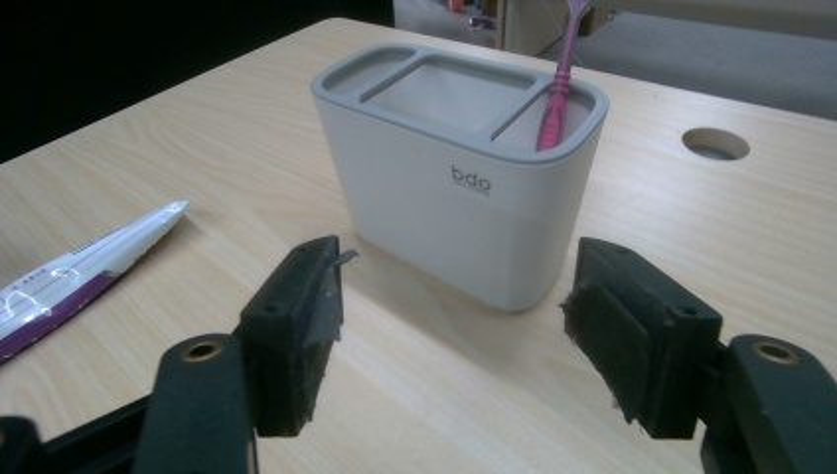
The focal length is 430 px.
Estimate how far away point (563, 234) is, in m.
0.23
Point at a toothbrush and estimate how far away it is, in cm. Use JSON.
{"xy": [549, 133], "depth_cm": 21.3}
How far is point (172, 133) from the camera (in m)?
0.44
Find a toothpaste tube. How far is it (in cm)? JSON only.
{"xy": [42, 301], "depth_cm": 26.3}
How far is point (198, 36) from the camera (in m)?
0.88
